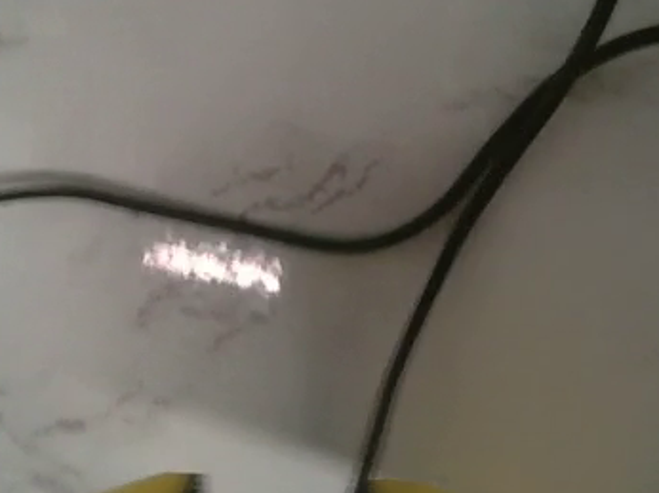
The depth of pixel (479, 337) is 9.3 cm.
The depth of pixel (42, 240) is 10.9 cm.
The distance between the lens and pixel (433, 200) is 8.9 cm.
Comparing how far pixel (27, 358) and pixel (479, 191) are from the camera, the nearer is pixel (479, 191).
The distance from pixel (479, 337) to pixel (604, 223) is 2.0 cm.
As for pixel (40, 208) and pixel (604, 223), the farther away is pixel (40, 208).
